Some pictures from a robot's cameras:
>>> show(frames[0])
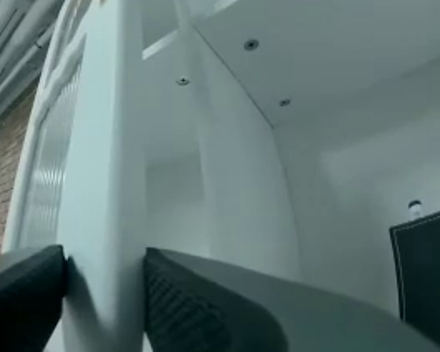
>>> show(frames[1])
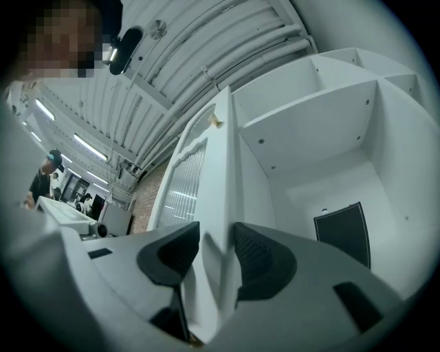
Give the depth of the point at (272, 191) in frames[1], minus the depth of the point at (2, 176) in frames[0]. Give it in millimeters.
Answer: -715
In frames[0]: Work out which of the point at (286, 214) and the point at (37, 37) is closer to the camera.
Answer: point at (286, 214)
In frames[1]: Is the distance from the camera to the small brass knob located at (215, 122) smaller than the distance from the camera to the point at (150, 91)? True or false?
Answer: True.
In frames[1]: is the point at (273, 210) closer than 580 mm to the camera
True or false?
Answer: True.
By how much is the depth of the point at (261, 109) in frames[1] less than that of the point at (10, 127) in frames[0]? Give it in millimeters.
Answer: 780
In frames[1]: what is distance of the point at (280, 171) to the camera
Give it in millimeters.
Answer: 332
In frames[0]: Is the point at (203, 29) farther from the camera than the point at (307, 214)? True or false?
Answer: False.
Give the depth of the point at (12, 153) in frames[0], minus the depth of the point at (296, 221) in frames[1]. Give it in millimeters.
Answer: 828
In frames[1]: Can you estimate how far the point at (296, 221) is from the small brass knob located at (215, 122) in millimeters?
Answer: 338
